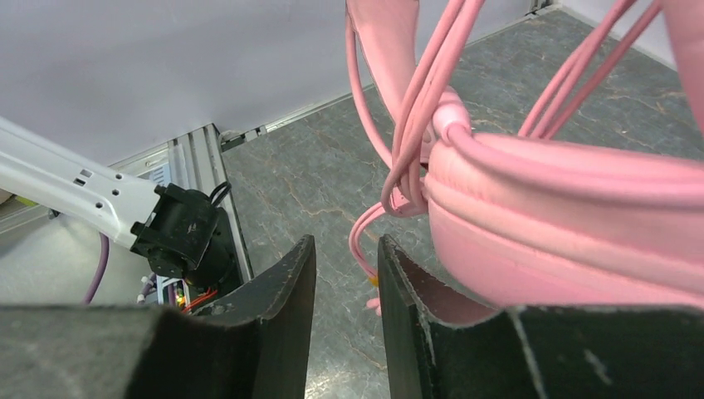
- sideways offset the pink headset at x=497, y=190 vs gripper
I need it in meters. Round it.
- Right by 0.04 m.
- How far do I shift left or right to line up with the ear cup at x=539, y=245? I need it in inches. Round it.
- Right by 2 in.
